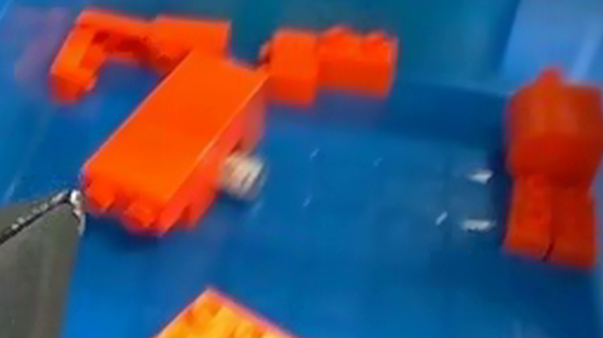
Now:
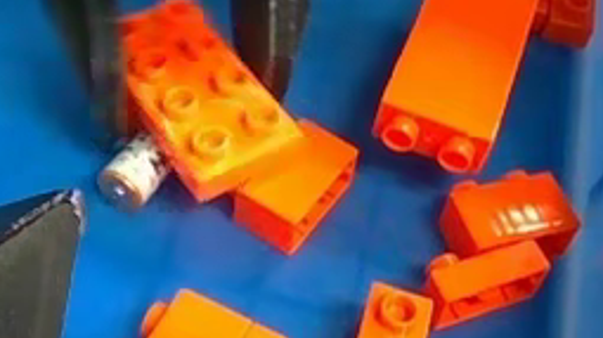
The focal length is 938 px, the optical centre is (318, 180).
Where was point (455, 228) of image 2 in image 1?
out of view
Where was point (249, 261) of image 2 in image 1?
out of view
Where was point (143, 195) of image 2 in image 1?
out of view
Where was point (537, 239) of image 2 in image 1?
out of view
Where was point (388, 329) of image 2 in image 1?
out of view
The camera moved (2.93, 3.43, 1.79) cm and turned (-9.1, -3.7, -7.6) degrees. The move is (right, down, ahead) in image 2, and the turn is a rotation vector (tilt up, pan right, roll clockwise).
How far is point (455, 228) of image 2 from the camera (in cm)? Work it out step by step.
Match in image 1: out of view, so can't triangulate
Depth by eye: about 22.9 cm
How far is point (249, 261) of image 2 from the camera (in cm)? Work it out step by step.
Match in image 1: out of view, so can't triangulate
Depth by eye: about 22.9 cm
